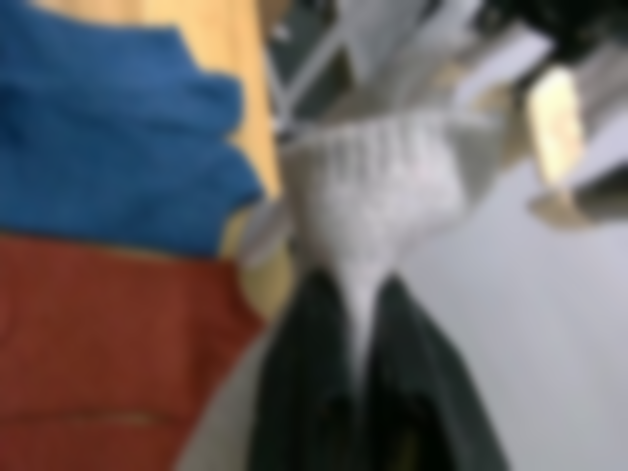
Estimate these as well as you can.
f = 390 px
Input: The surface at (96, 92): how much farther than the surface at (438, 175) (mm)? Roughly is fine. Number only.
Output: 163
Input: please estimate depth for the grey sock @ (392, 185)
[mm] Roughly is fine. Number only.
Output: 85
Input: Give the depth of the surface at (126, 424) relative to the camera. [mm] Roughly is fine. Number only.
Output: 193
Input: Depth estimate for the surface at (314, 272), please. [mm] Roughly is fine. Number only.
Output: 80
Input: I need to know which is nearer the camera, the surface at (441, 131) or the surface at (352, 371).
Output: surface at (352, 371)
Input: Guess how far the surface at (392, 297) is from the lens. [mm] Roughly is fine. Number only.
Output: 72
